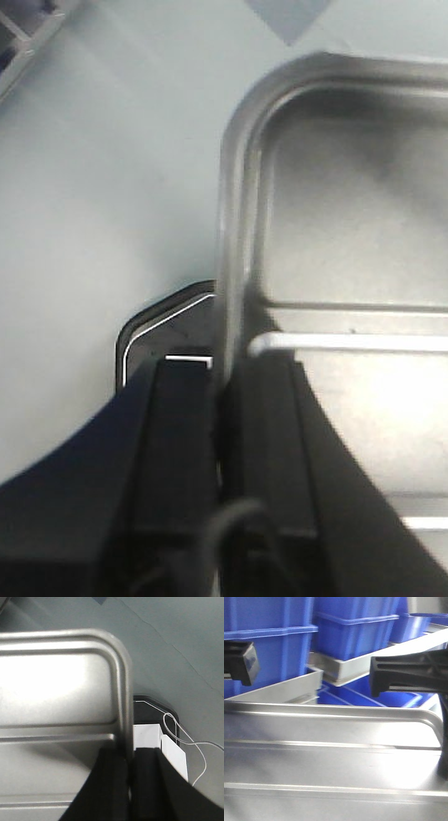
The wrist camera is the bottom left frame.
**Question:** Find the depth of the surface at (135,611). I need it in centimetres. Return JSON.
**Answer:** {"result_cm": 91.1}

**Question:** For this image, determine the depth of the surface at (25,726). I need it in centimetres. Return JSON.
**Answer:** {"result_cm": 11.9}

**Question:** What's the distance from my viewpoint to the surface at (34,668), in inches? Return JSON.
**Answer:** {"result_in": 4.5}

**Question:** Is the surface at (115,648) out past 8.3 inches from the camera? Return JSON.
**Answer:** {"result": false}

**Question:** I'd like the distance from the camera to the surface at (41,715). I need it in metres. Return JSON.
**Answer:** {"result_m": 0.117}

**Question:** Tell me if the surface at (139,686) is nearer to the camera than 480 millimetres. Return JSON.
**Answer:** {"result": false}

